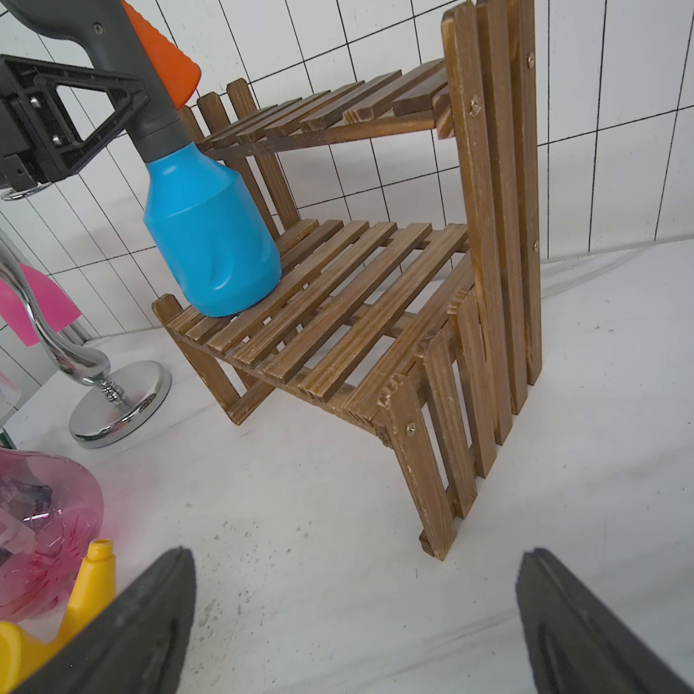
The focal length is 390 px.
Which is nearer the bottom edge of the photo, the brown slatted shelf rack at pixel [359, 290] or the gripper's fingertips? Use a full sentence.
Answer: The gripper's fingertips are closer to the bottom edge than the brown slatted shelf rack at pixel [359, 290].
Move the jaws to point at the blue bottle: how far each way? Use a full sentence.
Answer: To line the gripper up with the blue bottle, it should move 125mm to the left and 32mm up.
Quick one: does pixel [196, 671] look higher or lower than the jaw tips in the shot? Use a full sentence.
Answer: In the shot, pixel [196, 671] appears lower than the jaw tips.
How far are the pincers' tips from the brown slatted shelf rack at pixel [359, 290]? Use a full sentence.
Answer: The brown slatted shelf rack at pixel [359, 290] lies roughly 252mm from the fingertips.
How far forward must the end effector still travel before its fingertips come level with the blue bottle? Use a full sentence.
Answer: The remaining forward travel before the fingers are even with the blue bottle is 256mm.
